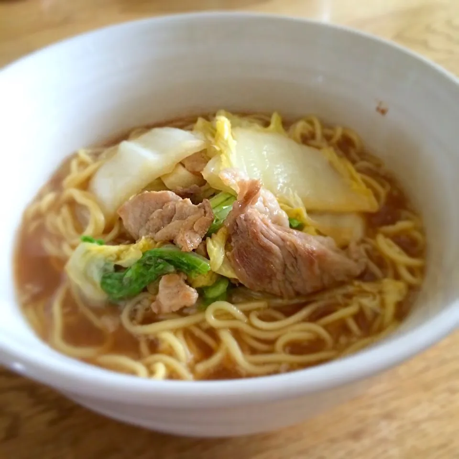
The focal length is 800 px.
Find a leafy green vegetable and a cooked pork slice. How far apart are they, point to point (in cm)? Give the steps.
Leafy green vegetable: at (151, 271), depth ≈ 29.3 cm
Cooked pork slice: at (283, 252), depth ≈ 29.6 cm
Gap across the image ≈ 4.9 cm
Depth gap = 29.6 - 29.3 = 0.3 cm
Straight-line distance = √(gap across the image² + depth gap²) = √(4.9² + 0.3²) = 4.9 cm
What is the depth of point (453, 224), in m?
0.295
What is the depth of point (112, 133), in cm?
36.8
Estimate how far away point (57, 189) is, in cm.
34.3
